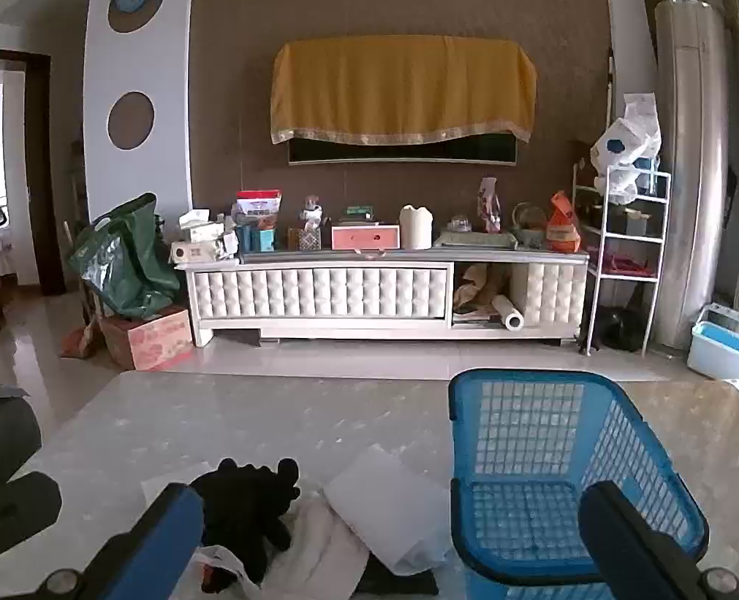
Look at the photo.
(1) Which is the far one, the beige quilted cushion at pixel (315, 559) or the empty blue plastic basket at pixel (543, 501)?
Solution: The empty blue plastic basket.
(2) How much extra distance from the camera does point (452, 126) have compared with the white pillow at pixel (389, 507)? Roughly is fine.
Solution: Approximately 141cm.
(3) For the TV cabinet at pixel (381, 290) and the black plush toy at pixel (250, 504), whose distance to the camera is larger?
Solution: The TV cabinet.
(4) What's the z-distance of point (39, 221) from the camera? Roughly is fine.
Solution: Approximately 281cm.
(5) Depth of point (164, 402) from the viewer? Roughly is fine.
Solution: Approximately 61cm.
